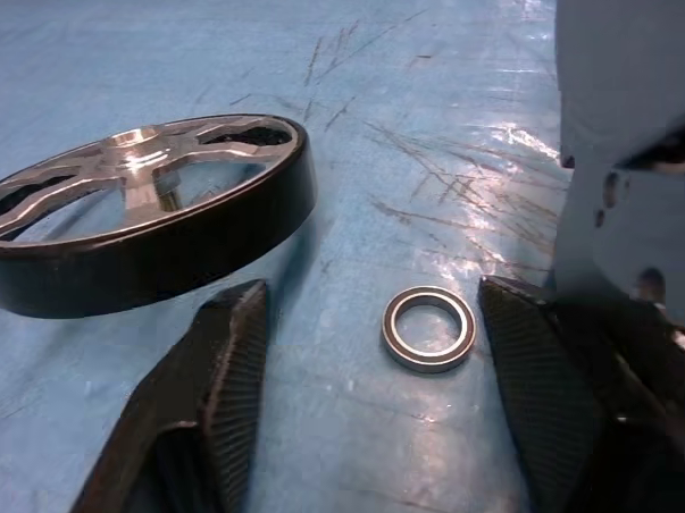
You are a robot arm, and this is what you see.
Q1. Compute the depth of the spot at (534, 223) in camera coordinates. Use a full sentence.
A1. The range from the camera to the spot at (534, 223) is 11.8 cm.

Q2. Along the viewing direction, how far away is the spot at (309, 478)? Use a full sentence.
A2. The distance from the camera to the spot at (309, 478) is 8.4 cm.

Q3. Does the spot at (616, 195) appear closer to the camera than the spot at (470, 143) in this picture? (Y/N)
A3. Y

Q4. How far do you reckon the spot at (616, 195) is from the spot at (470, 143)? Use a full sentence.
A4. As the crow flies, the spot at (616, 195) to the spot at (470, 143) is 8.4 cm.

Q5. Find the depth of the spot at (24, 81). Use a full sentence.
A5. The spot at (24, 81) sits 22.5 cm from the camera.

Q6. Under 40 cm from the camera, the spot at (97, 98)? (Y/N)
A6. Y

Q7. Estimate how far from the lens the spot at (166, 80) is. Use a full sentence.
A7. From the lens, the spot at (166, 80) is about 20.1 cm away.

